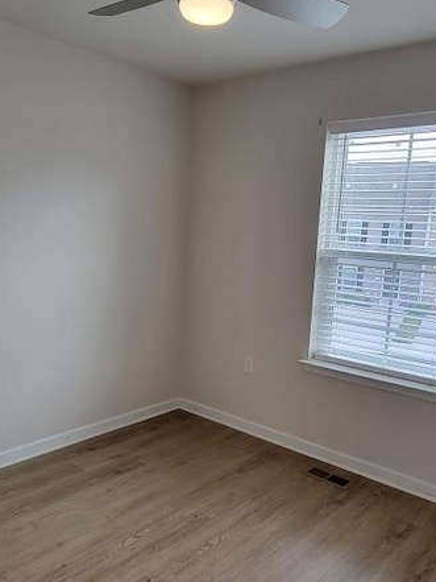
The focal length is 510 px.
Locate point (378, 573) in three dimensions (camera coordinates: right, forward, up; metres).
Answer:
(0.71, 2.26, -1.26)

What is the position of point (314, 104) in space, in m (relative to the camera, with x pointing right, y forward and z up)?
(0.60, 3.30, 1.16)

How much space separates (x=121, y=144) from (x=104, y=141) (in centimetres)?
15

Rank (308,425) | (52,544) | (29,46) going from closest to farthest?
(52,544), (29,46), (308,425)

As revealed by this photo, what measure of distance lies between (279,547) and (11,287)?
2.03m

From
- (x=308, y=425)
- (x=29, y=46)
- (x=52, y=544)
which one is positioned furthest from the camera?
(x=308, y=425)

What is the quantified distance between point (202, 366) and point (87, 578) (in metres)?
2.10

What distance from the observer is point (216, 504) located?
2.74 meters

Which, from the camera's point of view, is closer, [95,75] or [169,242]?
[95,75]

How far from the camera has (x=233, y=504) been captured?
9.03ft

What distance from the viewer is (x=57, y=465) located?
3.08 metres

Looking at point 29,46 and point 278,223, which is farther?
point 278,223

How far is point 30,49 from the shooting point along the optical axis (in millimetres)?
2900

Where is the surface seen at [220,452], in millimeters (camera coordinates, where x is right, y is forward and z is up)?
(14, 3412, -1089)

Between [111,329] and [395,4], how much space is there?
8.22ft

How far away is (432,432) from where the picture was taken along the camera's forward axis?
114 inches

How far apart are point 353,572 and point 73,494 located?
58.8 inches

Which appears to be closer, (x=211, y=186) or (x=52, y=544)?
(x=52, y=544)

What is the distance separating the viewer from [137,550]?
2.29m

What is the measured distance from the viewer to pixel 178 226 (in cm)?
399

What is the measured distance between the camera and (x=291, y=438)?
11.5 feet

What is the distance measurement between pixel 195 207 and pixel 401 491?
2.42m

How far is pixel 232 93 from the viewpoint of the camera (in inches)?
146
